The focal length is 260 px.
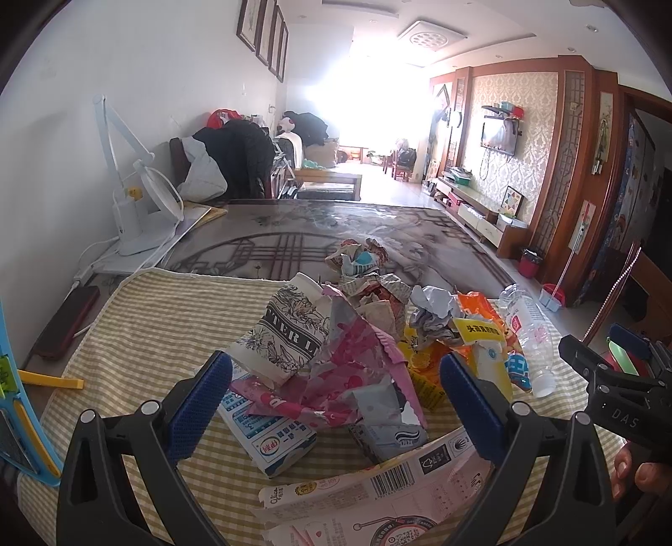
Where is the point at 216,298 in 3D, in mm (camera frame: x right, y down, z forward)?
(-159, 21, 321)

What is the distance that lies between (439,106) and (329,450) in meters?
5.45

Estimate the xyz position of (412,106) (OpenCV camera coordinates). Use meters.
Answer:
(1.541, -3.548, 4.143)

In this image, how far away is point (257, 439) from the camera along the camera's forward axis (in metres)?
0.13

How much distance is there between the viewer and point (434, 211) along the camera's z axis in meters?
0.76

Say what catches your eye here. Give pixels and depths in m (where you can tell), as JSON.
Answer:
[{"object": "white desk lamp", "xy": [135, 202], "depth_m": 0.409}, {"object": "blue-white carton", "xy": [269, 437], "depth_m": 0.137}, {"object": "crumpled pink wrapper", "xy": [353, 370]}, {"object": "dark phone", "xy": [63, 324]}, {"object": "printed paper cup", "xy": [286, 332], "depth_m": 0.155}, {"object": "yellow checked cloth", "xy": [160, 319], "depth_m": 0.273}]

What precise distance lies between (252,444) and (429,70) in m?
5.62

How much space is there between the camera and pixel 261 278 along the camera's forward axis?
373mm

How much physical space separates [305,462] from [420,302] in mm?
160

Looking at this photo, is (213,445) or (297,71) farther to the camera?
(297,71)

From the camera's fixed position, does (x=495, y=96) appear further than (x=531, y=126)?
Yes

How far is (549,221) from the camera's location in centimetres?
184.9

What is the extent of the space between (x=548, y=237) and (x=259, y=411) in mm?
2801

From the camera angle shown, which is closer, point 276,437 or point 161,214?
point 276,437

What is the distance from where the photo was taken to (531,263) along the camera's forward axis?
76.53 inches

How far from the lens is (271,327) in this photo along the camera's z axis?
0.15m

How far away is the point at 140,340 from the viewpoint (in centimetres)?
24.0

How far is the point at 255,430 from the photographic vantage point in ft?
0.45
